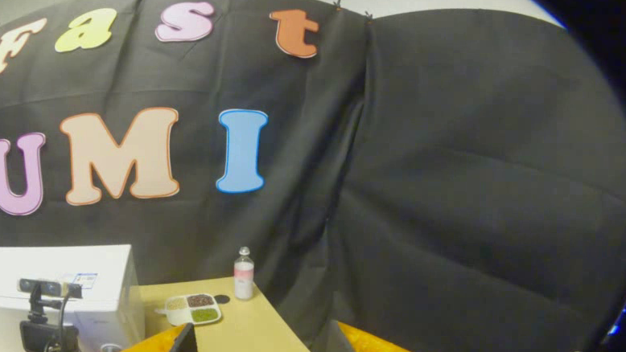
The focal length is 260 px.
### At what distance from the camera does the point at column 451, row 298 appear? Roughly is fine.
I'd say 22in.

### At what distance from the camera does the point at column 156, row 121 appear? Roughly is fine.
I'd say 25in.

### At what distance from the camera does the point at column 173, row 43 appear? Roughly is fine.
I'd say 25in.

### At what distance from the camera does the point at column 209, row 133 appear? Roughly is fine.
I'd say 28in.

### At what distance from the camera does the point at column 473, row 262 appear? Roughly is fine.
I'd say 22in.

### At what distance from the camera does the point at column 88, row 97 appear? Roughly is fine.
I'd say 20in.

